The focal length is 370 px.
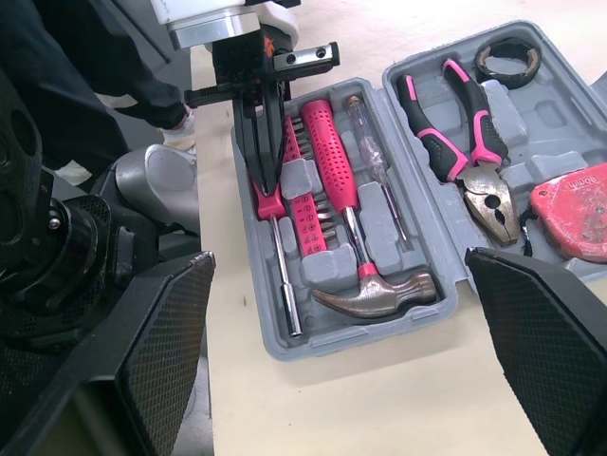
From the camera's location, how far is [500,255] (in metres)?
0.089

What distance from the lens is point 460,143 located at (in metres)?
0.260

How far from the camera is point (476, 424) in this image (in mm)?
205

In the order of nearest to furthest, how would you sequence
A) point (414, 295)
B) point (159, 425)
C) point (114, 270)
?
point (159, 425) < point (414, 295) < point (114, 270)

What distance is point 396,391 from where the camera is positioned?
222 mm

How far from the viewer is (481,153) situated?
0.238 metres

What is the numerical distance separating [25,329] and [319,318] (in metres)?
0.244

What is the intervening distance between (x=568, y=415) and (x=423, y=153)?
0.211 m

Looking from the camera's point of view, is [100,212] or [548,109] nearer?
[548,109]

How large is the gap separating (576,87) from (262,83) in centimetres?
21.0

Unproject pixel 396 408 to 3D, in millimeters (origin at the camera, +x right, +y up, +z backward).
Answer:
(55, -105, -218)

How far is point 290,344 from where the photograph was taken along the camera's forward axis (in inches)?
9.10

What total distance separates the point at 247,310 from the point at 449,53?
24.6 cm

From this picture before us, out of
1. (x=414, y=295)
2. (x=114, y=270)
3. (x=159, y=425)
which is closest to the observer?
(x=159, y=425)

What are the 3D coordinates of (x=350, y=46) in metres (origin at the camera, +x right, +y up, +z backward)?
(0.045, 0.177, -0.359)

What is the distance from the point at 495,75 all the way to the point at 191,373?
0.940 ft

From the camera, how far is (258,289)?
241 millimetres

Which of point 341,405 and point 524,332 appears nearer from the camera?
point 524,332

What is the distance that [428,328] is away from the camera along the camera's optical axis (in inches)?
9.15

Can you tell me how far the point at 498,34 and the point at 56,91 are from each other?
0.799 meters

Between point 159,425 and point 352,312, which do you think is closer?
point 159,425

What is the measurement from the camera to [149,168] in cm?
40.9

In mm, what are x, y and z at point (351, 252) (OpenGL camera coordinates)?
(30, -15, -238)
